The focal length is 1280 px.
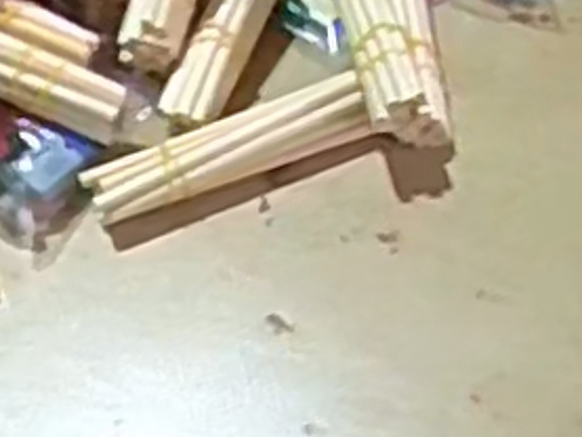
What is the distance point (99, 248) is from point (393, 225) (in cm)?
9.8

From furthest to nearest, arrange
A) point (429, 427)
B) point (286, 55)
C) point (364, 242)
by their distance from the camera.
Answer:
point (286, 55)
point (364, 242)
point (429, 427)

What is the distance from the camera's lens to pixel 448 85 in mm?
458

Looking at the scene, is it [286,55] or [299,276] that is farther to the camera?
[286,55]

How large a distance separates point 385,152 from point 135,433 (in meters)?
0.130

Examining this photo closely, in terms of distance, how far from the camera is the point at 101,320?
16.23 inches

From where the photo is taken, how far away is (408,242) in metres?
0.420

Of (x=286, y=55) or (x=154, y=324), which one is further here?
(x=286, y=55)

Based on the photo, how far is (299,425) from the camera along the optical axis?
38.3cm

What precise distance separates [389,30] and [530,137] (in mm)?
64

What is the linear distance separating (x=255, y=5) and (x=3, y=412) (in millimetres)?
166

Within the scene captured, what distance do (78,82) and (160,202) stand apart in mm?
48

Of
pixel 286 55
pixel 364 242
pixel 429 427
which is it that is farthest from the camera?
pixel 286 55

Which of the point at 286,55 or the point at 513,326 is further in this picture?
the point at 286,55

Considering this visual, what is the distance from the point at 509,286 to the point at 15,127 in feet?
0.557

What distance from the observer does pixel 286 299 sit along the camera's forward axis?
0.409m

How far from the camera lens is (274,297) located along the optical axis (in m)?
0.409

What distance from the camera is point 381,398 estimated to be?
38.6 cm

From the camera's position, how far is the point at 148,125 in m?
0.444

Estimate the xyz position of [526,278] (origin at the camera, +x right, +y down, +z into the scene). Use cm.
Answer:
(7.5, 1.9, 40.6)

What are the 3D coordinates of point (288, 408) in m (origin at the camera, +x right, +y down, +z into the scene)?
(-0.001, 0.058, 0.386)

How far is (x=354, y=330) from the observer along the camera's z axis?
40.0cm

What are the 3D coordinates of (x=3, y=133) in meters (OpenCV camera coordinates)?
(-0.095, -0.028, 0.427)
